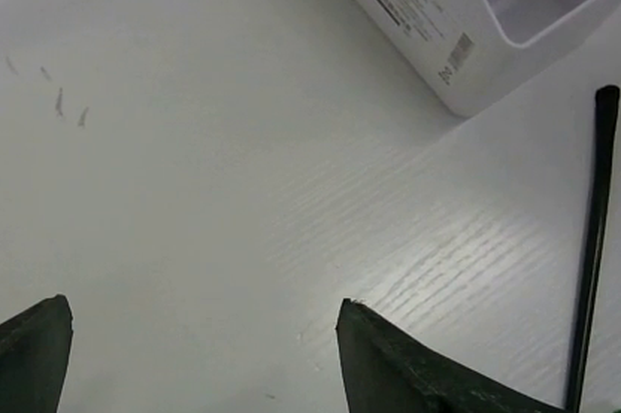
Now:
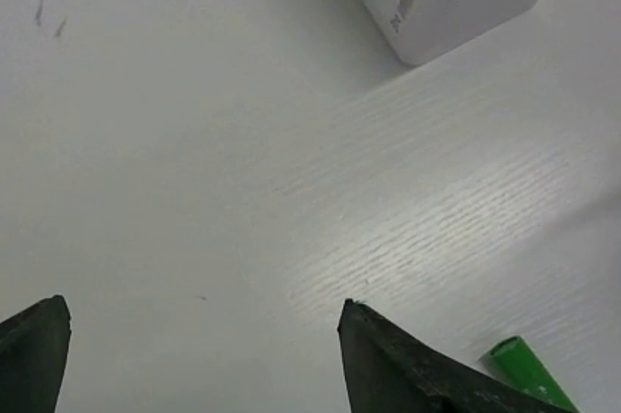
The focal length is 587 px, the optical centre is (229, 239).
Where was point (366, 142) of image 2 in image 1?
[428, 204]
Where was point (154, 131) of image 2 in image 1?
[196, 216]
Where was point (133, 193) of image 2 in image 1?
[181, 285]
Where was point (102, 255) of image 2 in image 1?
[154, 358]
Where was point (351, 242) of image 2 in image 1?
[427, 316]
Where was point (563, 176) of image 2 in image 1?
out of view
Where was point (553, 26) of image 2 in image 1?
[609, 58]
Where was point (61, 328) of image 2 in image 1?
on the gripper
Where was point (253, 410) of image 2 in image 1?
out of view
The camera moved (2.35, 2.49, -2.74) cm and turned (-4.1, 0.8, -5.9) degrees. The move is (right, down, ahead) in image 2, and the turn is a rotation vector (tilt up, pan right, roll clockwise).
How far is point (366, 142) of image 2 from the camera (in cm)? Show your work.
Match in image 1: (428, 204)
Lens distortion: small
Without the rotation = (428, 204) rotated by (4.1, -0.8, 5.9) degrees = (425, 182)
Disparity in x = 425 - 366 = 59 px
Pixels from centre = 425 - 229 = 196 px
Depth = (focal length × move right - pixels from centre × move ahead) / disparity = (587 × 2.35 - 196 × (-2.74)) / 59 = (1379.45 - (-537.04)) / 59 = 1916.49 / 59 = 32.5 cm
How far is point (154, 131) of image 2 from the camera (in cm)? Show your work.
Match in image 1: (196, 216)
Lens distortion: small
Without the rotation = (196, 216) rotated by (4.1, -0.8, 5.9) degrees = (192, 170)
Disparity in y = 170 - 131 = 39 px
Pixels from centre = 170 - 239 = -69 px
Depth = (focal length × move down - pixels from centre × move ahead) / disparity = (587 × 2.49 - (-69) × (-2.74)) / 39 = (1461.63 - 189.06) / 39 = 1272.57 / 39 = 32.6 cm
